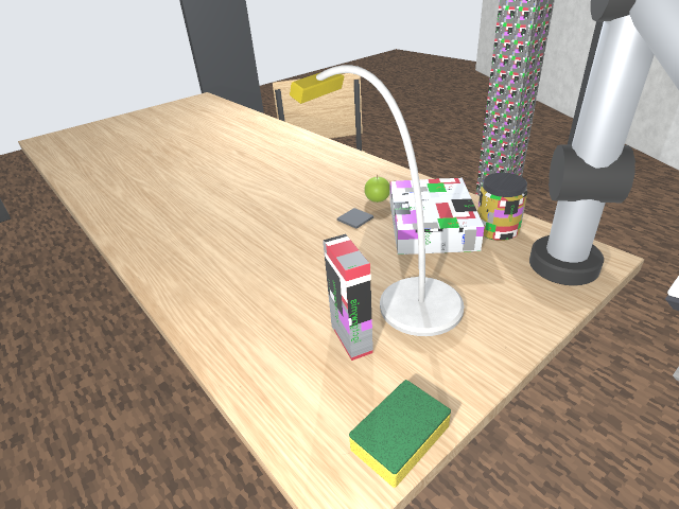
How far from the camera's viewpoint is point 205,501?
139.4cm

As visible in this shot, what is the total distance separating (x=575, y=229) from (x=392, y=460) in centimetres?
49.6

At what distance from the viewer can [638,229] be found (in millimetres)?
2429

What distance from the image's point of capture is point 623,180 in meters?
0.685

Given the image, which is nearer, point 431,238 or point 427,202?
point 431,238

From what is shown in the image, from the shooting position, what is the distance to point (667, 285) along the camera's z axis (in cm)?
205.3

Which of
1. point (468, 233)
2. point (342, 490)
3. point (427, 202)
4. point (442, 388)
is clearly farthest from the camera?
point (427, 202)

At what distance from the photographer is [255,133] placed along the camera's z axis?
152.9 centimetres

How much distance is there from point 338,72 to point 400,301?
0.373 metres

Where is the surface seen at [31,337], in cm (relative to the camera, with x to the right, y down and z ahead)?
(-138.9, 37.5, 204.3)

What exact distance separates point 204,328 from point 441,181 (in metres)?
0.600

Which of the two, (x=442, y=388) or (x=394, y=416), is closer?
(x=394, y=416)

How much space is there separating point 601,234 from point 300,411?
7.622 ft

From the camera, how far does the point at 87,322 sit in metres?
2.101

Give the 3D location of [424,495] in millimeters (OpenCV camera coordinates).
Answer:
(257, 726, 1364)

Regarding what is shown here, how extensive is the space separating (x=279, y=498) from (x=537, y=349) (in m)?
1.043

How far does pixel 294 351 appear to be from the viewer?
2.334 feet

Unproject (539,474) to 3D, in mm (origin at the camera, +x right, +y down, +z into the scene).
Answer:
(615, 677, 1394)

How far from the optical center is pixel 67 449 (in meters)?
1.571

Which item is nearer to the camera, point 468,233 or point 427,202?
point 468,233

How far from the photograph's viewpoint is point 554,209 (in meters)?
2.652

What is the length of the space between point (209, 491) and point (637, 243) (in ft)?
7.494

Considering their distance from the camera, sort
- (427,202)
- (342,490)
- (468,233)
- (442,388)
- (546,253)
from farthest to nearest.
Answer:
1. (427,202)
2. (468,233)
3. (546,253)
4. (442,388)
5. (342,490)
